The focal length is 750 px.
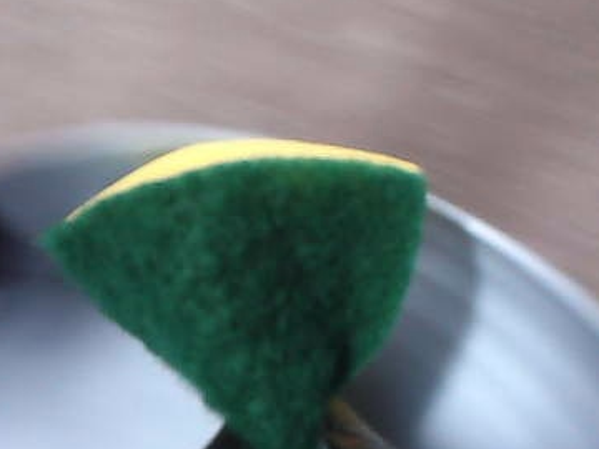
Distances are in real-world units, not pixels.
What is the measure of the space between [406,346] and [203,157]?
0.466 feet

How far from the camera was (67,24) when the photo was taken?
0.453 m

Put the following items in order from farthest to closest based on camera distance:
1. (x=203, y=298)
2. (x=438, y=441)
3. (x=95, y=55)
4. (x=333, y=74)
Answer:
1. (x=95, y=55)
2. (x=333, y=74)
3. (x=438, y=441)
4. (x=203, y=298)

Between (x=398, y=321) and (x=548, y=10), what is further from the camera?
(x=548, y=10)

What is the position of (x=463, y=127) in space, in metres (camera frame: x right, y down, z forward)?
(0.078, -0.046, 0.361)

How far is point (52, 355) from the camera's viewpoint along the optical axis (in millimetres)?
227

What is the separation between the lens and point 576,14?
0.399m

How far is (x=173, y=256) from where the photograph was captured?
106 mm

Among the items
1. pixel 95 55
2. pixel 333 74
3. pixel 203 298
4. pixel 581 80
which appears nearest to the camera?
pixel 203 298

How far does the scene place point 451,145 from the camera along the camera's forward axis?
0.354m

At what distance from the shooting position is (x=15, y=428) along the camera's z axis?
22.3 cm

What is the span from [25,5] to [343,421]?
0.428m

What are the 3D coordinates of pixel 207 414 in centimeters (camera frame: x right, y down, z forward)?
(-2.8, 5.7, 22.2)

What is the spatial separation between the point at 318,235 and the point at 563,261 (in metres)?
0.221

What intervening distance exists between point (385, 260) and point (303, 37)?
0.321 meters

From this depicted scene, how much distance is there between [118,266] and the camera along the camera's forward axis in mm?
108

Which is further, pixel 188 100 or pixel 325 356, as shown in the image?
pixel 188 100

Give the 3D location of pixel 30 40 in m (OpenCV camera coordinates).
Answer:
(-0.158, -0.108, 0.447)

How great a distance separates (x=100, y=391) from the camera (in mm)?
225

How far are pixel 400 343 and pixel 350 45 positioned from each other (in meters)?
0.217

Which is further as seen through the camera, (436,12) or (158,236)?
(436,12)

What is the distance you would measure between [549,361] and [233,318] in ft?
0.545

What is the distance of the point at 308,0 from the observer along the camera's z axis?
0.437m
